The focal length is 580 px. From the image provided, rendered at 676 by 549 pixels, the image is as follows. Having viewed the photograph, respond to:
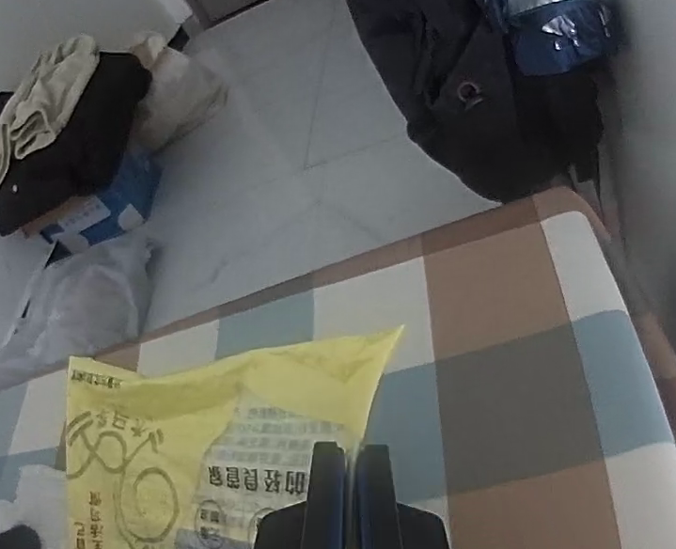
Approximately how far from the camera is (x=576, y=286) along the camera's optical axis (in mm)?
244

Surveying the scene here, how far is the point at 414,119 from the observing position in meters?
0.467

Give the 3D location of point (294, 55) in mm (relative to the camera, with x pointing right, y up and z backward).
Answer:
(-137, 688, -1733)

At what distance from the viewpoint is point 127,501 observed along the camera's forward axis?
0.150 m

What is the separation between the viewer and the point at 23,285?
4.336 feet

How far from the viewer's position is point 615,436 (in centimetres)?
19.4

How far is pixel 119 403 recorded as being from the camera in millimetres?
165

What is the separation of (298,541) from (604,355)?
17.4cm

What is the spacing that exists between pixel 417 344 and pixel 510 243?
0.069 meters

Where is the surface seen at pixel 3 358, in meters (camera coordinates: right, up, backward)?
(-0.697, -0.164, -1.055)

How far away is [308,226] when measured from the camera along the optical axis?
1111 mm

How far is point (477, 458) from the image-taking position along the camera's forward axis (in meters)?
0.217

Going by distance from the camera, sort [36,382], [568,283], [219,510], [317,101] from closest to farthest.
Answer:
[219,510] → [568,283] → [36,382] → [317,101]

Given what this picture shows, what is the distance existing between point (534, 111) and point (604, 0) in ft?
0.436

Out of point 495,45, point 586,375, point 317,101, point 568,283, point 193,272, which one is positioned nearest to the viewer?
point 586,375

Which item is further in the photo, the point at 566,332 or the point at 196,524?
the point at 566,332

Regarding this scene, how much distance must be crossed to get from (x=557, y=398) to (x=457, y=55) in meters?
0.267

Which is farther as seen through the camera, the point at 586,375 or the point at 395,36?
the point at 395,36

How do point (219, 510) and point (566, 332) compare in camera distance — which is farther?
point (566, 332)

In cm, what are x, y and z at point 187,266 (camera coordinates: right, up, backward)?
(-32.0, 1.9, -120.8)

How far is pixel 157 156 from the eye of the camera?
65.52 inches

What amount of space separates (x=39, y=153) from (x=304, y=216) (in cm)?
60.1

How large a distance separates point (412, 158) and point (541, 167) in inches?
25.89
